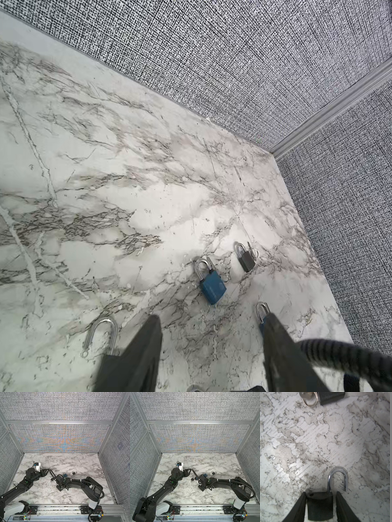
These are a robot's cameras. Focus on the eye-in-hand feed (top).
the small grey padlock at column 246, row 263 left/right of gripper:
Right
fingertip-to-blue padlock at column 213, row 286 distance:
244 mm
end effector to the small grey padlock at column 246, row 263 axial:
261 mm
